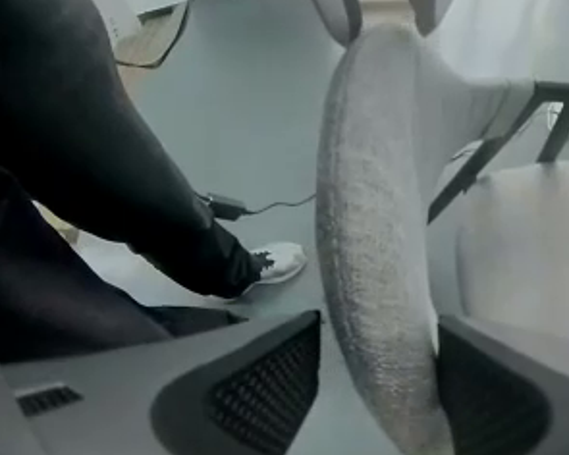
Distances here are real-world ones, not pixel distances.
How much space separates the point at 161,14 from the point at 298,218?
2228 millimetres

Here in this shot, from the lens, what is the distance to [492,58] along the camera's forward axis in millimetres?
1124

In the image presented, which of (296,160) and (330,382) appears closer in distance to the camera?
(330,382)

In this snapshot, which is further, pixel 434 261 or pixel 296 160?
pixel 296 160

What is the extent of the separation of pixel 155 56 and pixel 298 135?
126.9 cm

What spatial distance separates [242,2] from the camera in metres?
1.758

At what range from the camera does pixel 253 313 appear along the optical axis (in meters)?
0.951

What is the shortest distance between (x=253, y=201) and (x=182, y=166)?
1.300 ft

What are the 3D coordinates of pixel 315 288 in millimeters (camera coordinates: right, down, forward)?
(92, 193, 930)

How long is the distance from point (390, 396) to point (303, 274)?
0.865 meters

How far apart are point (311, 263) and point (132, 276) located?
2.215 ft

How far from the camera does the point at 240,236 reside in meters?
1.073

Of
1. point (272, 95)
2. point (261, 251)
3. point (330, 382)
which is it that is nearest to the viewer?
point (330, 382)

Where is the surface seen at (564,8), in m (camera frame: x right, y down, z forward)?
(2.200, -1.792, 1.171)

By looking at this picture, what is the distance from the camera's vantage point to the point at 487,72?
1.097 metres

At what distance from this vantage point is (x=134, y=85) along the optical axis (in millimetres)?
1618

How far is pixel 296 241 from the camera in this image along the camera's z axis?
1.011m

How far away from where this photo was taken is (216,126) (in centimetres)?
130.9

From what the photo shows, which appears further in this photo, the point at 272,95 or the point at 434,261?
the point at 272,95

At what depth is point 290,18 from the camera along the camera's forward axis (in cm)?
156.0

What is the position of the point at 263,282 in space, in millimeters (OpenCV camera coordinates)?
(-69, 174, 957)

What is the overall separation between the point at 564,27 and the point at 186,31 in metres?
2.782

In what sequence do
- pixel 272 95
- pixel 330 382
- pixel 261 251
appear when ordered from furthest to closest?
pixel 272 95
pixel 261 251
pixel 330 382
